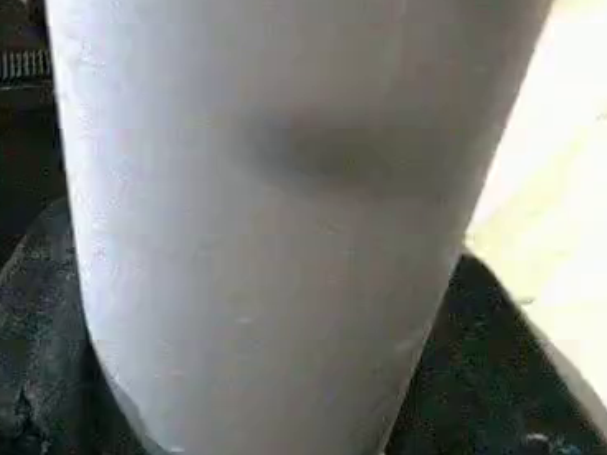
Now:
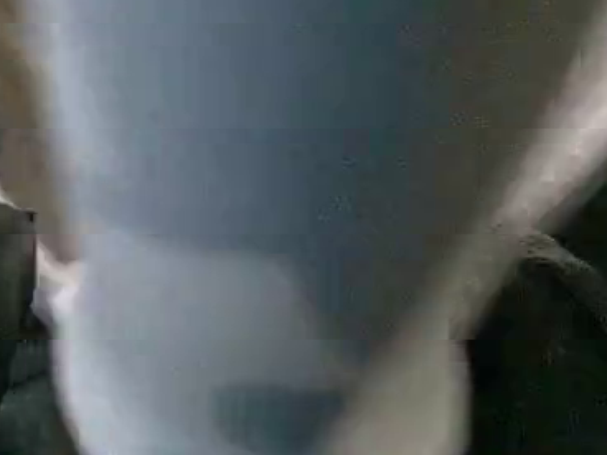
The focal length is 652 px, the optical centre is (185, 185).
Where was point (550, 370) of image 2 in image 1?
on the gripper
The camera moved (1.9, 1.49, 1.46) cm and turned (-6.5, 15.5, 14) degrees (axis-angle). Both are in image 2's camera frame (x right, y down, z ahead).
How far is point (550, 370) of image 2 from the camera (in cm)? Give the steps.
Same point in image 1: it moves with the camera, so can't triangulate
Depth by eye ≈ 6.7 cm
